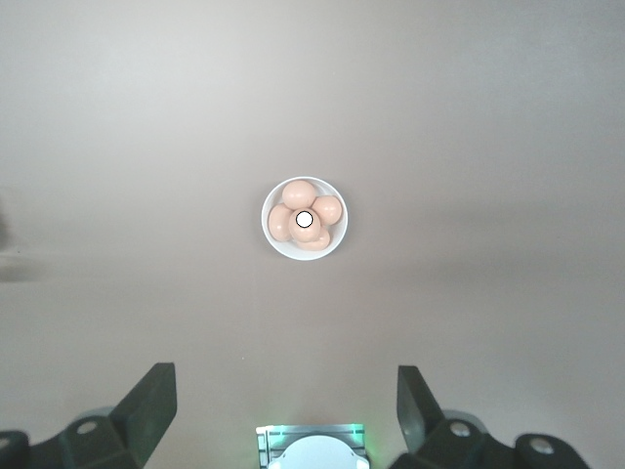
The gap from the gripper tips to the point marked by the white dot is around 35.5 cm.
